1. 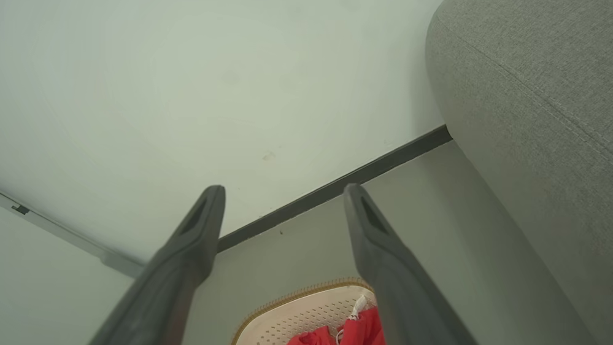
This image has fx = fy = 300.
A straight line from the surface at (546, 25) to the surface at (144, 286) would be 35.1 centimeters long.
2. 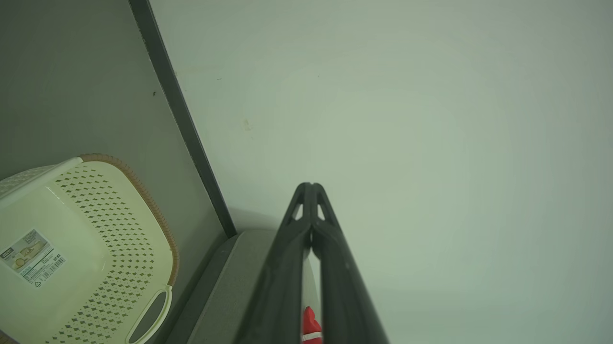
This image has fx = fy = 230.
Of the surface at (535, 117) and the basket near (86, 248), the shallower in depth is the basket near (86, 248).
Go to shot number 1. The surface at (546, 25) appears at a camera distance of 26.5 centimeters.
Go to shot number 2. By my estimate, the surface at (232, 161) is 54.5 centimeters from the camera.
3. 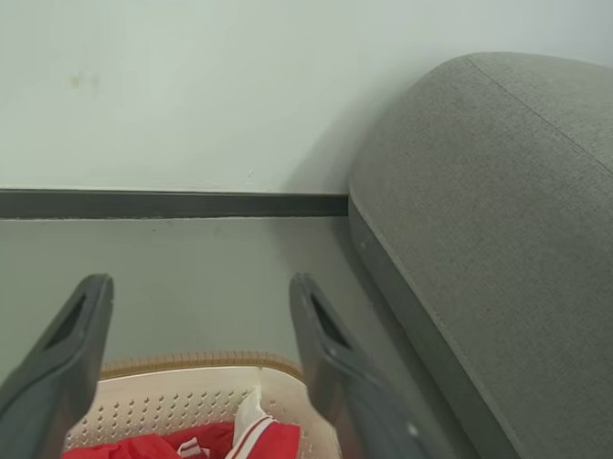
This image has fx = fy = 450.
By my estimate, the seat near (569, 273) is 42.8 centimeters from the camera.
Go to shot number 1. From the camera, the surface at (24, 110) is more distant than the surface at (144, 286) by 52.6 centimeters.
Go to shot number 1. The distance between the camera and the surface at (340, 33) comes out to 52.5 centimeters.
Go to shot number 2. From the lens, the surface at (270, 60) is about 42.6 centimeters away.
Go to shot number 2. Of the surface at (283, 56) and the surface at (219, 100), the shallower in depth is the surface at (283, 56).
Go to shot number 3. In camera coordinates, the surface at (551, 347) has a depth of 43.2 centimeters.
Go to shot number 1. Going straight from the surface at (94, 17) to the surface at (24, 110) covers 28.6 centimeters.
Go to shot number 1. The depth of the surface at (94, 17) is 49.1 centimeters.
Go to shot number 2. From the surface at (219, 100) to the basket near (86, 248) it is 34.3 centimeters.
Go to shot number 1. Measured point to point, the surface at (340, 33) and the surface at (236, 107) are 24.1 centimeters apart.
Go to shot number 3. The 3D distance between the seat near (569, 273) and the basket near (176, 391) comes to 34.8 centimeters.
